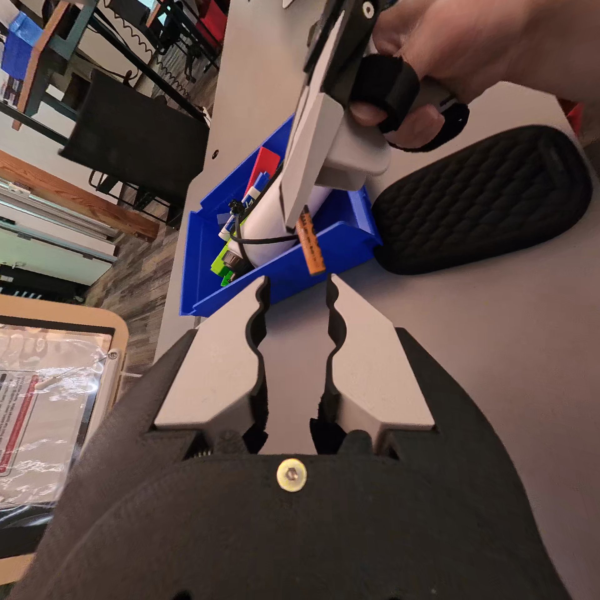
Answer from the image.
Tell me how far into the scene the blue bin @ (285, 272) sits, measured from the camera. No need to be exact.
Its depth is about 310 mm.
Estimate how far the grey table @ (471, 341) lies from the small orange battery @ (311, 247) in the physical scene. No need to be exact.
It comes to 190 mm.
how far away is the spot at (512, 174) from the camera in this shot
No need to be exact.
That's 235 mm.
